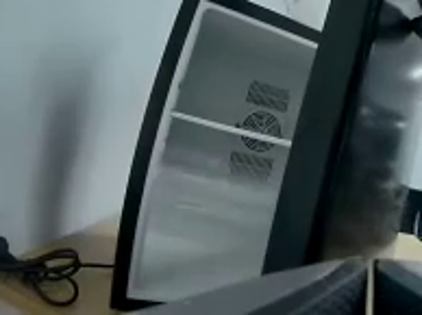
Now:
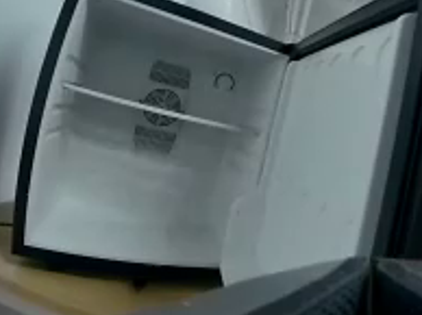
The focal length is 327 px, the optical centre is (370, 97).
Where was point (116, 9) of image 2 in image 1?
[228, 26]
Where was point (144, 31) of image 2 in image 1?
[262, 53]
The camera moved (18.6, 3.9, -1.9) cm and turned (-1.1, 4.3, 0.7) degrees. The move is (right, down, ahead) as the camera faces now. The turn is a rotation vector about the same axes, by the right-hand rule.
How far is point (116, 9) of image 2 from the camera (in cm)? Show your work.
Match in image 1: (228, 26)
Lens distortion: too large to triangulate
Estimated depth ~ 45.4 cm
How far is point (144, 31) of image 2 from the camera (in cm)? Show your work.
Match in image 1: (262, 53)
Lens distortion: too large to triangulate
Estimated depth ~ 50.2 cm
